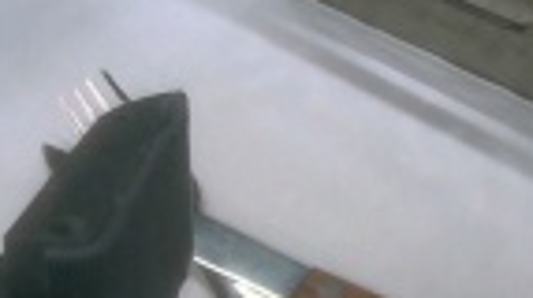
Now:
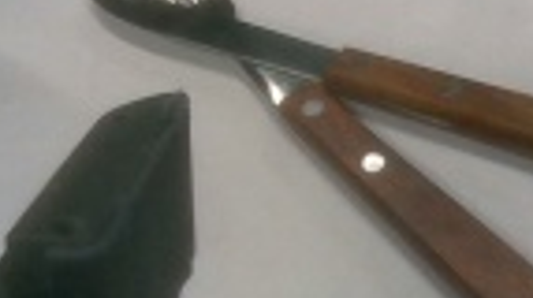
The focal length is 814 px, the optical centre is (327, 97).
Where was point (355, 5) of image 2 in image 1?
[327, 203]
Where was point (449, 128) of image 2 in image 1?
out of view
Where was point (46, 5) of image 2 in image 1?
out of view
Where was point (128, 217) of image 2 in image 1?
on the gripper
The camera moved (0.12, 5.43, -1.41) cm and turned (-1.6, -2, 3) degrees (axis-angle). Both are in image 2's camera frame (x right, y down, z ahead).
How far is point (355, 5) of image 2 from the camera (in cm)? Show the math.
Match in image 1: (327, 203)
Lens distortion: small
Corrected for the turn = (327, 203) rotated by (1.6, 2, -3) degrees = (360, 179)
Shift in y = 179 − 5 = 174 px
Pixels from centre = 179 − 97 = 82 px
Depth = (focal length × move down − pixels from centre × move ahead) ÷ shift = (814 × 5.43 − 82 × (-1.41)) ÷ 174 = (4420.02 − (-115.62)) ÷ 174 = 4535.64 ÷ 174 = 26.1 cm
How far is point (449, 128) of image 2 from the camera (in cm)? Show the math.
Match in image 1: out of view, so can't triangulate
Depth by eye ≈ 21.5 cm
